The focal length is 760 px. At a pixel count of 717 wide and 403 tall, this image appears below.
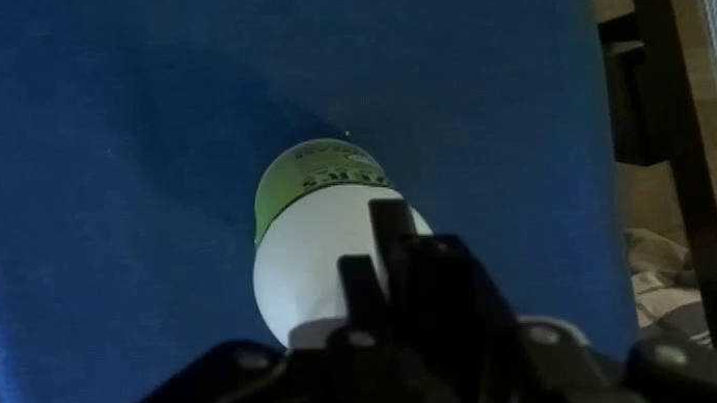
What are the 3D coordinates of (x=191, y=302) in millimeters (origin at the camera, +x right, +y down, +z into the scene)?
(-86, 52, 382)

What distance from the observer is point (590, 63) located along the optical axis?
40.9 centimetres

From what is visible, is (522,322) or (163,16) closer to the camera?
(522,322)

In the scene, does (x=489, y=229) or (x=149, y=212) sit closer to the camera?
(x=149, y=212)

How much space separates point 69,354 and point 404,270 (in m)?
0.274

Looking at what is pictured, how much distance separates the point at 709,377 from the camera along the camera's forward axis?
12.0 centimetres

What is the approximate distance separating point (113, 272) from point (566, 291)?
0.794 feet

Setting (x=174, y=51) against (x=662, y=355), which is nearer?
(x=662, y=355)

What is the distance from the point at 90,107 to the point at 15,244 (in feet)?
0.254

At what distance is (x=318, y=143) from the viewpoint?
35.6cm

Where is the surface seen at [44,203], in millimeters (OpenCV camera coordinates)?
(-153, 1, 357)

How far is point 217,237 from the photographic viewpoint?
38.0 cm

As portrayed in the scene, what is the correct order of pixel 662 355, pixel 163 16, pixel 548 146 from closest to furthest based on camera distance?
pixel 662 355 → pixel 163 16 → pixel 548 146

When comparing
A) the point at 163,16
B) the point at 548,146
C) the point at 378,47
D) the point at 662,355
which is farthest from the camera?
the point at 548,146

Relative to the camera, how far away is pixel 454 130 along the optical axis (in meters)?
0.399

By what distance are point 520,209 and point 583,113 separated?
0.193 ft

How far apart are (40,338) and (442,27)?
255 millimetres

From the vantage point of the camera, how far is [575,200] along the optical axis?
1.380 feet

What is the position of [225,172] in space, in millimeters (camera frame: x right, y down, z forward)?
(-67, -14, 375)

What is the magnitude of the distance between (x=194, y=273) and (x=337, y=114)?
4.26 inches

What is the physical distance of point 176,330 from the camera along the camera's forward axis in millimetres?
383

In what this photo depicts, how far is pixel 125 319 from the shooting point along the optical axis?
14.78 inches

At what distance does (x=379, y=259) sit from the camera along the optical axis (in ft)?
0.549
